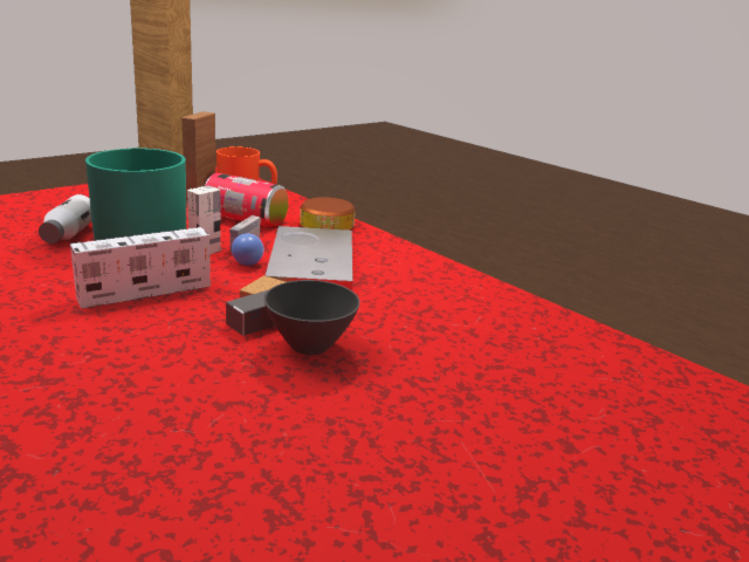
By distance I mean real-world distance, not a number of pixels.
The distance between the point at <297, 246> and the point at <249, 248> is 88 millimeters.
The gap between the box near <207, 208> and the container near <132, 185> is 20 millimeters.
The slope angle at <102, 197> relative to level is 89 degrees.
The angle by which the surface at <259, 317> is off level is 90 degrees.
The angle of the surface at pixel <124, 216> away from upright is 1 degree.
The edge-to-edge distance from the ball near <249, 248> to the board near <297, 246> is 10 millimeters.
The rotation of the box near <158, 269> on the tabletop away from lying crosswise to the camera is 33 degrees.
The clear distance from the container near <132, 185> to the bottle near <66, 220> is 18 millimeters.
